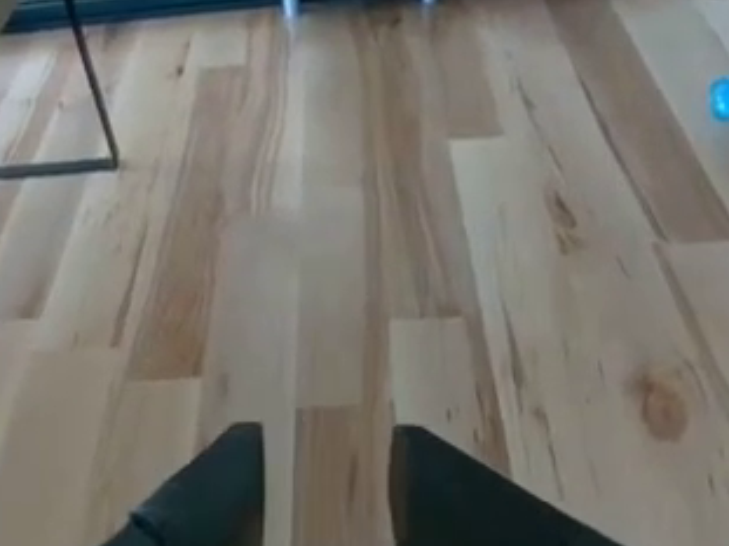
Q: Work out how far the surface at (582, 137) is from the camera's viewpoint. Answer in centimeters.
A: 46.6 cm
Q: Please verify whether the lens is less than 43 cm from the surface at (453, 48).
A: no
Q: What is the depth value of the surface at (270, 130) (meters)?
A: 0.489 m
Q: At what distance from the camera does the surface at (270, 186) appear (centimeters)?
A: 44.7 cm
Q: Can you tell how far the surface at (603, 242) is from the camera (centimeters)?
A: 40.1 cm
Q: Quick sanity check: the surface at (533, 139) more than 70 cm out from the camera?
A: no
